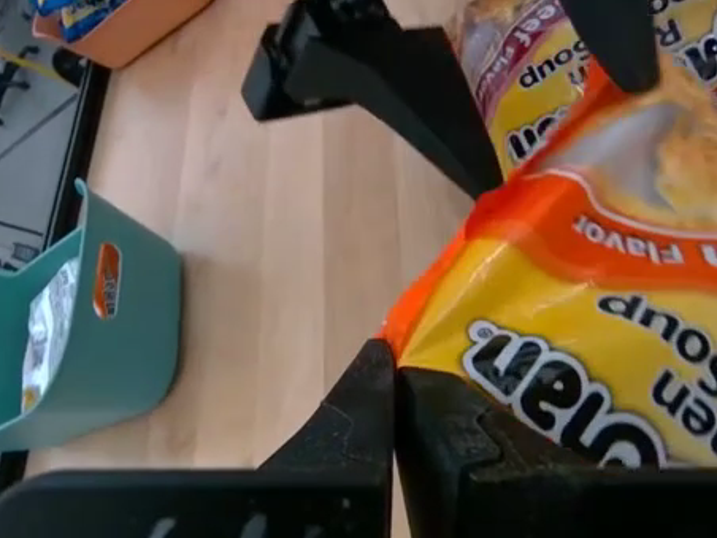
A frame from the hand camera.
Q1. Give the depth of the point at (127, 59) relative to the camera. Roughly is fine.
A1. Its depth is about 51 centimeters.

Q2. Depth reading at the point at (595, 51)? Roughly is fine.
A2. About 12 centimeters from the camera.

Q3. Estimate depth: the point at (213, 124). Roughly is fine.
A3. About 39 centimeters from the camera.

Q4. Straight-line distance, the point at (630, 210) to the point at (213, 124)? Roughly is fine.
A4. About 34 centimeters.

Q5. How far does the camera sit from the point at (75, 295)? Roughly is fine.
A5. Maybe 26 centimeters.

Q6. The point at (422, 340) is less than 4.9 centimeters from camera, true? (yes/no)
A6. No.

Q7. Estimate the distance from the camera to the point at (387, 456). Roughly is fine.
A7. Looks like 6 centimeters.

